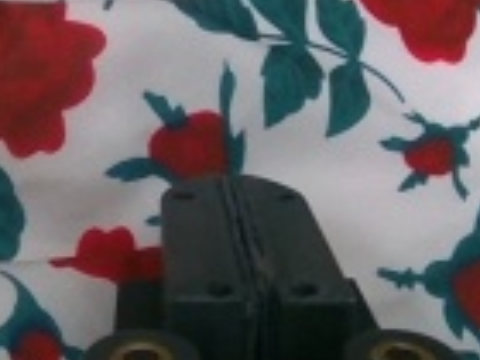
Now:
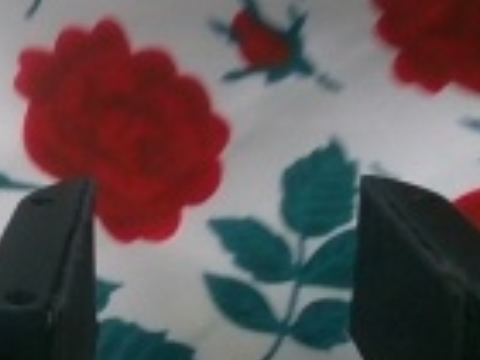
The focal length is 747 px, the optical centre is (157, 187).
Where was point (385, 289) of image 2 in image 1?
on the gripper
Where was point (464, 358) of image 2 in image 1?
on the gripper
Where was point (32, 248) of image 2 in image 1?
on the gripper
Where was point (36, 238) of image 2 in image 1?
on the gripper
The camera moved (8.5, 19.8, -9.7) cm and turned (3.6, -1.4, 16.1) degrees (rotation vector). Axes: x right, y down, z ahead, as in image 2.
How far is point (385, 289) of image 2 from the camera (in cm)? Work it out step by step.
In image 1: it moves with the camera, so can't triangulate
Depth by eye ≈ 9.1 cm
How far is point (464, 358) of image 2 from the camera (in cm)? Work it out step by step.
In image 1: it moves with the camera, so can't triangulate
Depth by eye ≈ 7.3 cm
